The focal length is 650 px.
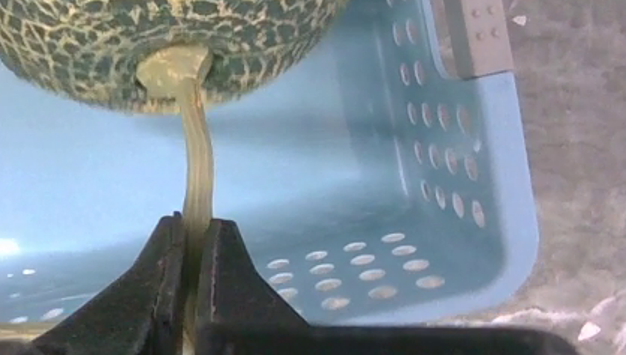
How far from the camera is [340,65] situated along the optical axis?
0.261 meters

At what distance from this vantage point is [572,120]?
27.9 cm

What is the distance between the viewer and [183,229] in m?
0.132

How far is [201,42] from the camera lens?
0.144 meters

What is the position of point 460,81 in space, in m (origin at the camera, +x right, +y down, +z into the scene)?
(0.043, -0.029, 0.198)

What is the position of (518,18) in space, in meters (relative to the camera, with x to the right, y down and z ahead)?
(0.081, -0.064, 0.270)

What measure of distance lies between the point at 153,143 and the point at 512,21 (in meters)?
0.152

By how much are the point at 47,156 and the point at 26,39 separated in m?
0.122

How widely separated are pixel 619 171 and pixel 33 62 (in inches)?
9.33

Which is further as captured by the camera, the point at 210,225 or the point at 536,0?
the point at 536,0

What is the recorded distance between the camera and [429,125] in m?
0.232

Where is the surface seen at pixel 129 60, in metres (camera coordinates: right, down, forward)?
(-0.043, -0.027, 0.145)

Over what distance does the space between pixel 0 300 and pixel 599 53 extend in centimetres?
26.5

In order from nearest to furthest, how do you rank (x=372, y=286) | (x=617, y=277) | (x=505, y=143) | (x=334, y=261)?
(x=505, y=143), (x=372, y=286), (x=334, y=261), (x=617, y=277)

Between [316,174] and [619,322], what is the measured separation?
0.144m

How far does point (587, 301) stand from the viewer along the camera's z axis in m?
0.292

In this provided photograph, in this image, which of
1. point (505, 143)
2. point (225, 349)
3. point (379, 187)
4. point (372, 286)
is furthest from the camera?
point (379, 187)

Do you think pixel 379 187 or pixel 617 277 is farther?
pixel 617 277

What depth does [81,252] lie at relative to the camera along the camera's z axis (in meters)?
0.260

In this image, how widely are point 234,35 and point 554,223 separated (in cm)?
18.9

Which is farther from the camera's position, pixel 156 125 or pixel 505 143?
pixel 156 125

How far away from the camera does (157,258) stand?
0.113 m

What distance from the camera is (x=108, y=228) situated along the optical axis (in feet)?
0.852
